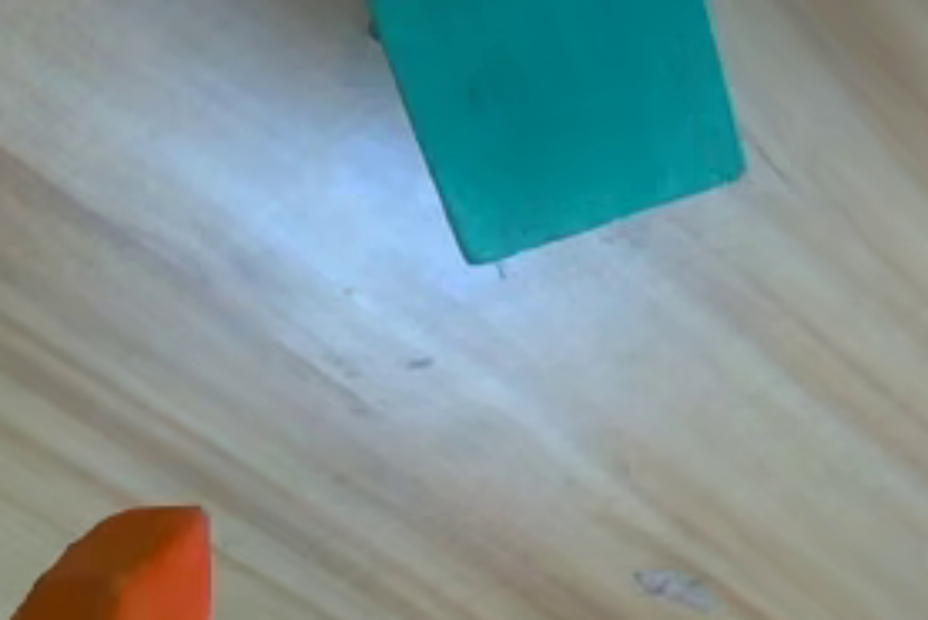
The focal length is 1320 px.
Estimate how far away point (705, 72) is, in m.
0.170
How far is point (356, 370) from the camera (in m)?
0.235
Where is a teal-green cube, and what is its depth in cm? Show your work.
Position in the image: (554, 55)
Endpoints: (404, 104), (705, 1)
Span in the image = sqrt((705 - 404)^2 + (104 - 1)^2) = 318 px
Real span ≈ 4.0 cm
Distance = focal length * real span / span in the image = 1320 * 4.0 / 318 = 16.6 cm
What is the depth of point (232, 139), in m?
0.212
